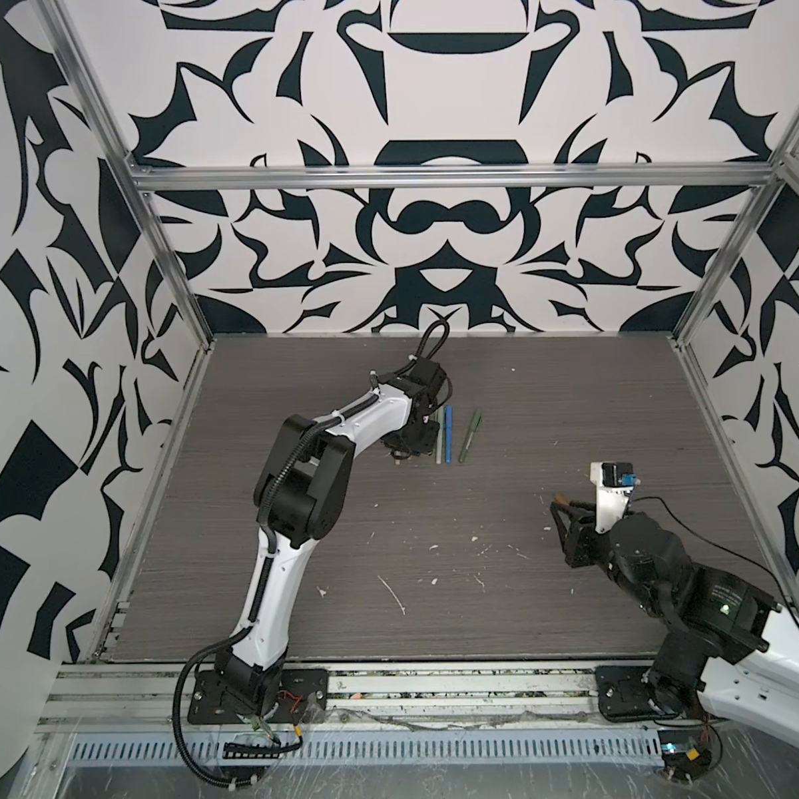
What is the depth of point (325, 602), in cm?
84.9
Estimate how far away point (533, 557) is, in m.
0.895
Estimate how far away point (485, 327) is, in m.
1.276
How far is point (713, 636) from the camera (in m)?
0.516
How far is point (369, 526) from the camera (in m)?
0.932
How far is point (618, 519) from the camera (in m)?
0.577
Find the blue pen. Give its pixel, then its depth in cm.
(448, 413), 109.0 cm
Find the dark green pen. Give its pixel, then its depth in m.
(474, 426), 1.067 m
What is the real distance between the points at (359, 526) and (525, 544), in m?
0.304
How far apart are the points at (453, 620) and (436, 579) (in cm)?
7.1
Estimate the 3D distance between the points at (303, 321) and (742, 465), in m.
1.049
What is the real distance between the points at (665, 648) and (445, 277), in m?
0.833
